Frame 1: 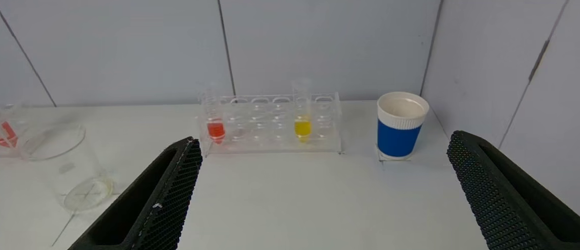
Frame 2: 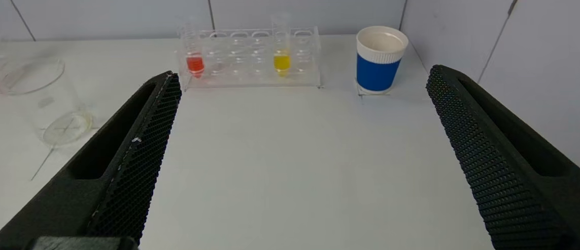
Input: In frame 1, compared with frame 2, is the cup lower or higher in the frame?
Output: lower
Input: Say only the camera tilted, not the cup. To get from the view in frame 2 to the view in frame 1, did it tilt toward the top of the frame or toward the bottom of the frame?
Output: toward the top of the frame
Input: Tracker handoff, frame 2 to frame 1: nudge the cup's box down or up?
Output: down
